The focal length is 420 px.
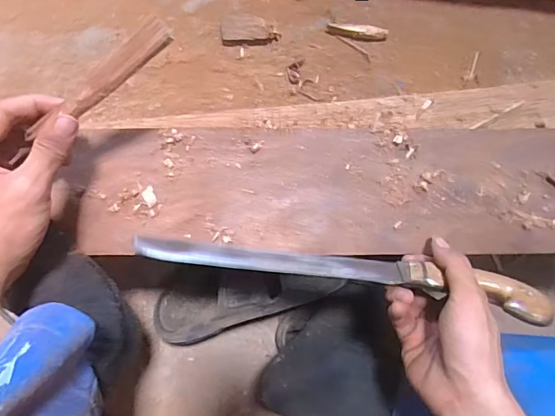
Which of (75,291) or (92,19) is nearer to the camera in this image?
(75,291)

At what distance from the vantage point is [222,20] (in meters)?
0.573

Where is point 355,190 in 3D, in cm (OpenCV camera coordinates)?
(7.0, -1.6, 38.1)

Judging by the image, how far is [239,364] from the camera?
58.5 cm

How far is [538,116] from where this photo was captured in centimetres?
43.7

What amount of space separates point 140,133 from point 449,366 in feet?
1.041

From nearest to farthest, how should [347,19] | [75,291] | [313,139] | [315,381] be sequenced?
[75,291], [313,139], [315,381], [347,19]

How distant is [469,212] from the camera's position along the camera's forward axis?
0.381m

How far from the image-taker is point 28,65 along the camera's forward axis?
1.890 feet

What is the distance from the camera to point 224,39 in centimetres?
57.0

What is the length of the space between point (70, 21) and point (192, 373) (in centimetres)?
50.8

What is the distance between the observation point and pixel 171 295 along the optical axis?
1.817 ft

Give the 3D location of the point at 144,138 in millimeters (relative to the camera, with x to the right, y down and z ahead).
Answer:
(-119, -62, 378)

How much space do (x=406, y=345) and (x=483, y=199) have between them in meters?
0.148

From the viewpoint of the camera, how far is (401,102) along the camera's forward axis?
442 millimetres

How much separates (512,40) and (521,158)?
273 mm

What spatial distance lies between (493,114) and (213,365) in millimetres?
466

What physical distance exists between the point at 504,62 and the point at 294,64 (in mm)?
287

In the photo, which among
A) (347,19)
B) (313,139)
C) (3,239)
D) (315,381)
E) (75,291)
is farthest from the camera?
(347,19)

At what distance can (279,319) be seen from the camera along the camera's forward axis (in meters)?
0.587

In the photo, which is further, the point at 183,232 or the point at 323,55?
the point at 323,55

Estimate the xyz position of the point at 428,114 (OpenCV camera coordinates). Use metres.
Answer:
(0.158, -0.098, 0.443)

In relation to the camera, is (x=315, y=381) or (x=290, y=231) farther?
(x=315, y=381)
